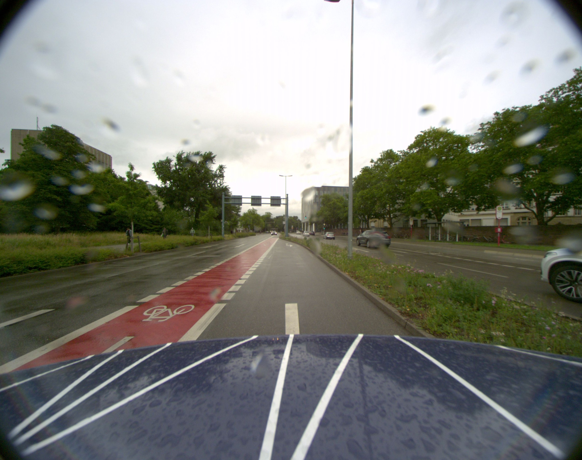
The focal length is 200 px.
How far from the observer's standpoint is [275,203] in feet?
115

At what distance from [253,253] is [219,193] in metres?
31.8

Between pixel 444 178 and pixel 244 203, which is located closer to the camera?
pixel 444 178

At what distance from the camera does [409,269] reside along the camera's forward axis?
667 cm

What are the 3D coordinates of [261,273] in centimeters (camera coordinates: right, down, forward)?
(-124, 163, 816)

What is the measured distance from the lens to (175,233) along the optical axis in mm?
34195

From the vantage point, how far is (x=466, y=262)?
1127cm

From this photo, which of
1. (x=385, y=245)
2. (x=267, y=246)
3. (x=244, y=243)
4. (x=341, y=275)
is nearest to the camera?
(x=341, y=275)

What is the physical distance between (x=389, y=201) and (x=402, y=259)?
25.9 metres

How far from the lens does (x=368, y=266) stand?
7.80 metres

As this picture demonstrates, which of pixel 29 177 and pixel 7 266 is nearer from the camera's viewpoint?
pixel 7 266

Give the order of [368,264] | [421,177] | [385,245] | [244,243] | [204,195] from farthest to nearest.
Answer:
[204,195] → [421,177] → [244,243] → [385,245] → [368,264]

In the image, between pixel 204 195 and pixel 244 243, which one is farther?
pixel 204 195

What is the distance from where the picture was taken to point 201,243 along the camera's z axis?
908 inches

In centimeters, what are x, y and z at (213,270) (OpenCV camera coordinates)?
(-347, 166, 899)

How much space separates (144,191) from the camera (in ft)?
46.3

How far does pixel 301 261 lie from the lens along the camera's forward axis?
10931 mm

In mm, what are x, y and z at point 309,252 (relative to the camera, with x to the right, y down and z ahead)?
(1255, 1477, 15202)

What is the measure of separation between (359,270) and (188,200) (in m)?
40.1

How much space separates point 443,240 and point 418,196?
685cm

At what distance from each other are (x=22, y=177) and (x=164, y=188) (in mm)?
20953

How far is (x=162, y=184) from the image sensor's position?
3737 centimetres

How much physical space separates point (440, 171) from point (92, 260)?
44.1 metres
